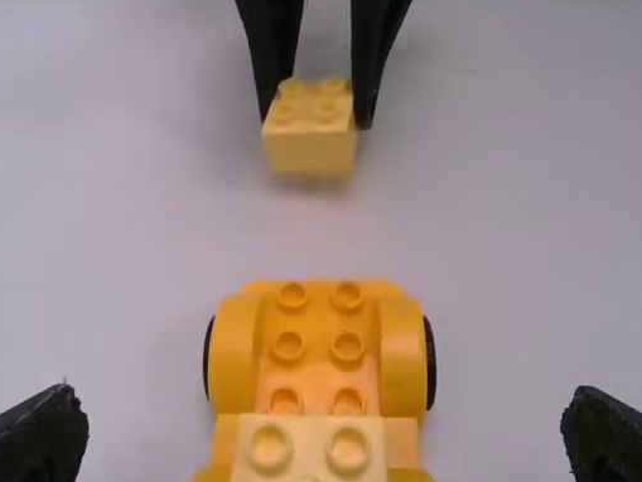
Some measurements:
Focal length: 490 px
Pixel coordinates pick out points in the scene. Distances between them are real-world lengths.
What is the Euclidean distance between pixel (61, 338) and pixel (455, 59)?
9 inches
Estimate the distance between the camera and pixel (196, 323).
7 inches
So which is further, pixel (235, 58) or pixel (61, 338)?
pixel (235, 58)
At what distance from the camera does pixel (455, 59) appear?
10 inches
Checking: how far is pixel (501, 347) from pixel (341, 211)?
3 inches
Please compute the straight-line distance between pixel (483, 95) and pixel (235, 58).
5 inches
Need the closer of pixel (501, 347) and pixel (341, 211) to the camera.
pixel (501, 347)
